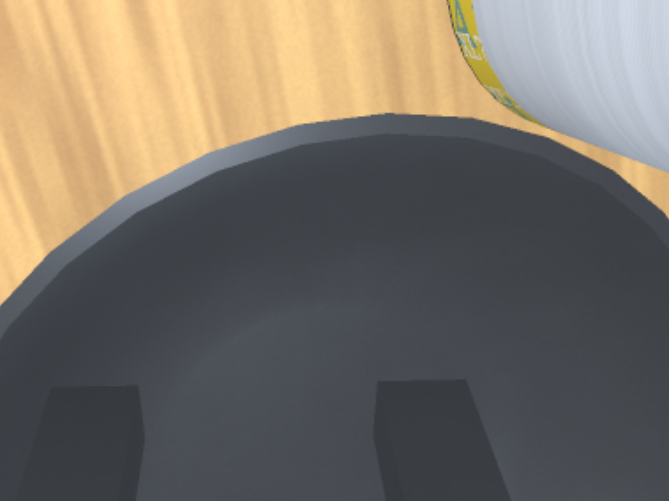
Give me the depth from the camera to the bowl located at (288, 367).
roughly 6.3 inches
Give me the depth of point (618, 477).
roughly 6.9 inches
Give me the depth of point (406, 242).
roughly 6.0 inches
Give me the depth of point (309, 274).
roughly 6.1 inches
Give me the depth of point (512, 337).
roughly 6.7 inches
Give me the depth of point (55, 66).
roughly 5.1 inches
